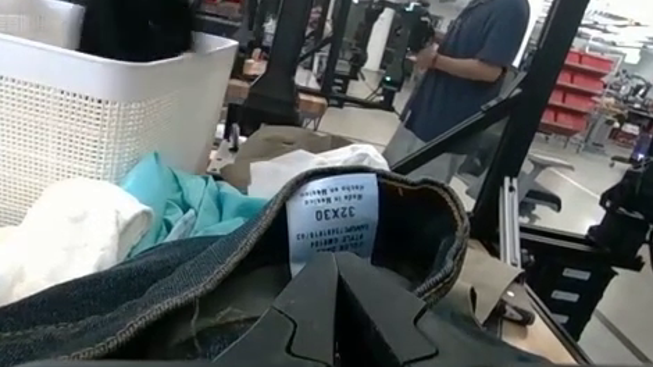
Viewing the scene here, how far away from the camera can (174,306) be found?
11.7cm

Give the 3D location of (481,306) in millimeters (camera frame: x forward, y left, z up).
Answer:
(519, -175, -140)

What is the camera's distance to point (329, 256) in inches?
4.04

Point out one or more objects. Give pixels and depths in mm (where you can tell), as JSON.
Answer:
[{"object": "person", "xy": [477, 38]}, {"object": "dark jeans", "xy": [128, 310]}, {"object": "white size label", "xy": [334, 220], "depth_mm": 151}]

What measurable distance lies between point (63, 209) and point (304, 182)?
0.472 feet

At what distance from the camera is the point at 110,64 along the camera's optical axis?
0.25 metres

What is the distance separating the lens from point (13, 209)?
0.924 feet

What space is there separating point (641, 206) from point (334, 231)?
792mm

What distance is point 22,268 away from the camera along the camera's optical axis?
0.589 ft

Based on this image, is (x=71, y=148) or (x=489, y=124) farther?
(x=489, y=124)

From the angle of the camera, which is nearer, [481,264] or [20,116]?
[20,116]

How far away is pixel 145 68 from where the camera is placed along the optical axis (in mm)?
276

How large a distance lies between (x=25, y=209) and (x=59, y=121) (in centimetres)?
7.0

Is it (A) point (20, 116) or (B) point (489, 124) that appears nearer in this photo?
(A) point (20, 116)

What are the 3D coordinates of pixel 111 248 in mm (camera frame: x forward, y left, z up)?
(214, 106, -32)

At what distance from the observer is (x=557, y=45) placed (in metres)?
0.65

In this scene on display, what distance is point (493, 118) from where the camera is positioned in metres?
0.70

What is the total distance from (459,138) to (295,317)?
69.4 cm
